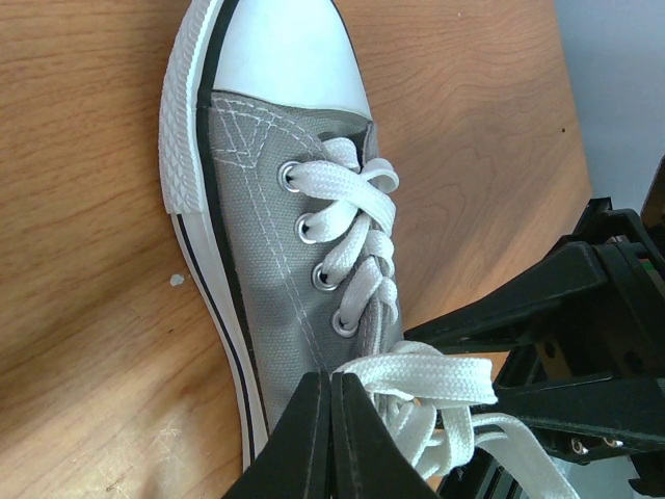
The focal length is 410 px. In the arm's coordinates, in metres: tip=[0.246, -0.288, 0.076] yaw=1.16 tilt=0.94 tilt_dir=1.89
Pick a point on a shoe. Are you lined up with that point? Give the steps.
Shoe: at (277, 184)
Where the gripper would land if it went straight down: (249, 379)
Error right in the image ≈ 0.000 m
Error up in the image ≈ 0.057 m
Image right, in the arm's axes = (cos(yaw), sin(yaw)) = (cos(1.16), sin(1.16)) = (0.399, 0.917)
Image up, in the arm's axes = (-sin(yaw), cos(yaw)) = (-0.917, 0.399)
Move = error right × image right + error up × image up = 0.000 × (0.399, 0.917) + 0.057 × (-0.917, 0.399) = (-0.052, 0.023) m
Goal = tip + move = (0.246, -0.288) + (-0.052, 0.023) = (0.194, -0.265) m
Distance to move = √((-0.052)² + 0.023²) = 0.057 m
Lined up (within 0.02 m)? 0.057 ≥ 0.02, so no
